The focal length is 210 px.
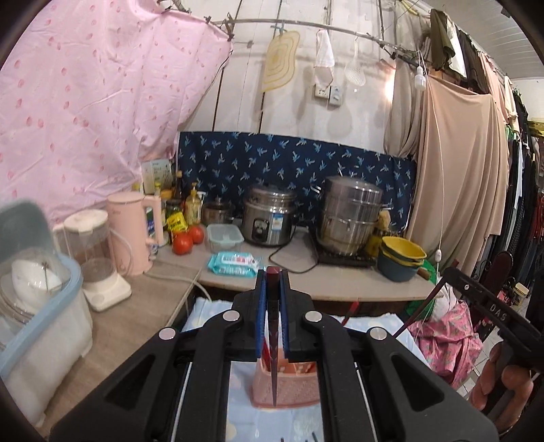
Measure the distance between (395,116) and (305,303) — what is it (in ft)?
4.612

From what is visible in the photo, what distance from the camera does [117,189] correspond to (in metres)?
0.649

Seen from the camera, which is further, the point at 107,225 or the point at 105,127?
the point at 105,127

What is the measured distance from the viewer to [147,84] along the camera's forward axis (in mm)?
663

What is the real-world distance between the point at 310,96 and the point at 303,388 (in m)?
1.340

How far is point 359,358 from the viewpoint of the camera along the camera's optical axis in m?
0.059

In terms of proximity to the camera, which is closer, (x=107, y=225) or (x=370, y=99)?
(x=107, y=225)

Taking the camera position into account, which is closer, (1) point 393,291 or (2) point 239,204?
(1) point 393,291

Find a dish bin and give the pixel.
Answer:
[41,326]

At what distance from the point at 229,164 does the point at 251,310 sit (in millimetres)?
1136

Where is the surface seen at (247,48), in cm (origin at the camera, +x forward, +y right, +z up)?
(98.4, -16.3, 109.0)

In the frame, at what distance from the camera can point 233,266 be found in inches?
27.85

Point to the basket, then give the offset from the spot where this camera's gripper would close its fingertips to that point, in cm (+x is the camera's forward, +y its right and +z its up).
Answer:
[285, 384], offset (13.2, 2.1, -23.2)

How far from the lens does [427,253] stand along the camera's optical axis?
1.114 m

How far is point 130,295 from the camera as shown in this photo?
0.457m

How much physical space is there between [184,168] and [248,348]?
1.256m

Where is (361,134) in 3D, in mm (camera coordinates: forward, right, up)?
(1158, 561, 543)

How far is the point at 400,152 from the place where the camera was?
108.4 cm

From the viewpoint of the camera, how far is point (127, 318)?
0.383m
